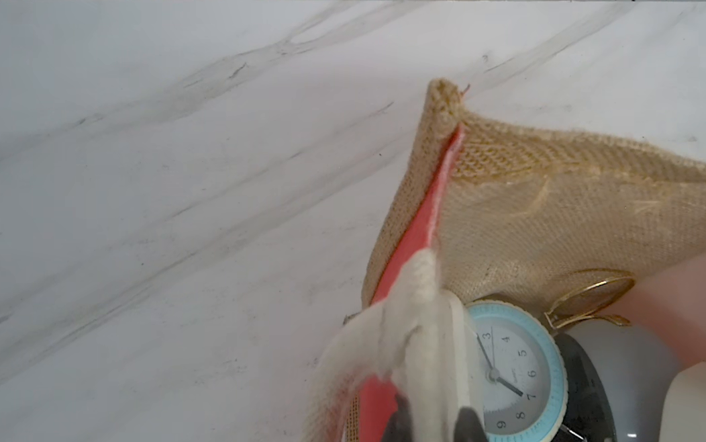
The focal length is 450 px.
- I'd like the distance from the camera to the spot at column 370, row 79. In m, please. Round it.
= 0.41
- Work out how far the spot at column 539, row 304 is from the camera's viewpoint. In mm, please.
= 260
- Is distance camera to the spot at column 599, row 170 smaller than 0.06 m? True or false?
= False.
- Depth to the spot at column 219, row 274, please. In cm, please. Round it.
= 34
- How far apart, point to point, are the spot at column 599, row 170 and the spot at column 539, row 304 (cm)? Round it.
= 15
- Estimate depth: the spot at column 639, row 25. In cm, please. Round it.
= 47
